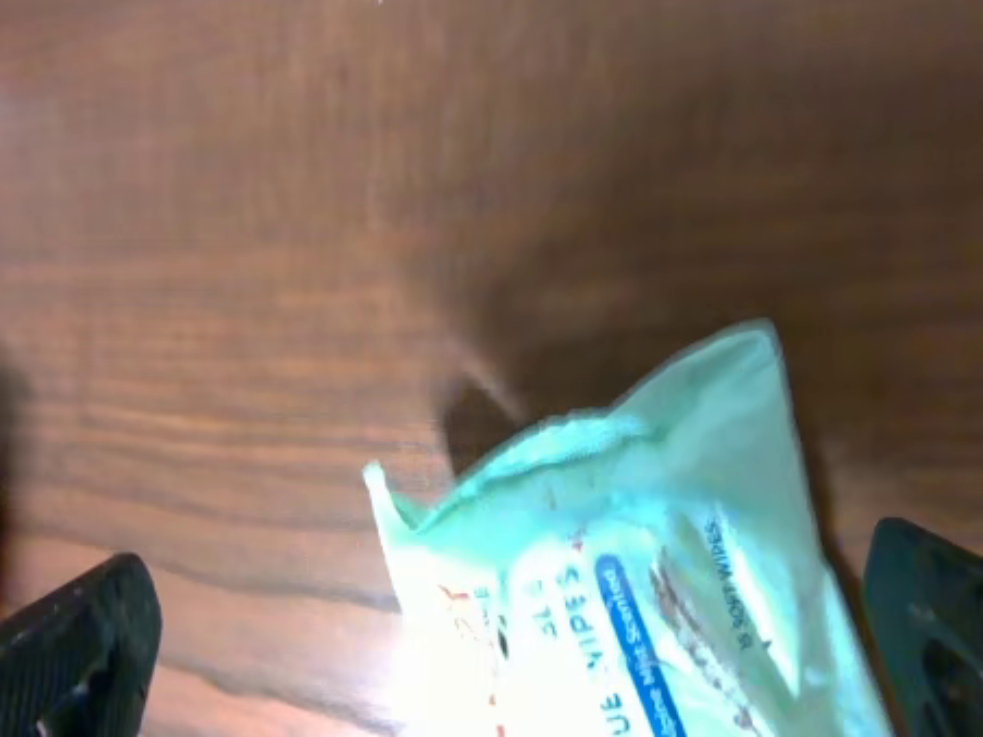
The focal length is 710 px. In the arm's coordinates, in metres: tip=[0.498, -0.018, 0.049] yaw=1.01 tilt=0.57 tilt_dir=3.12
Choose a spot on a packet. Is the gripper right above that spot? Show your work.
Packet: at (614, 577)
Where the gripper would land: (532, 561)
Offset right in the picture ≈ 0.014 m
Offset up in the picture ≈ -0.002 m
Picture right, in the arm's axes = (cos(yaw), sin(yaw)) = (cos(1.01), sin(1.01)) = (0.532, 0.847)
Picture up, in the arm's axes = (-sin(yaw), cos(yaw)) = (-0.847, 0.532)
Move = offset right * picture right + offset up * picture up = 0.014 * (0.532, 0.847) + (-0.002) * (-0.847, 0.532) = (0.009, 0.011) m
Goal = tip + move = (0.498, -0.018) + (0.009, 0.011) = (0.507, -0.007) m
Length of the move = sqrt(0.009^2 + 0.011^2) = 0.014 m
Lined up (within 0.02 m)? 0.014 < 0.02, so yes
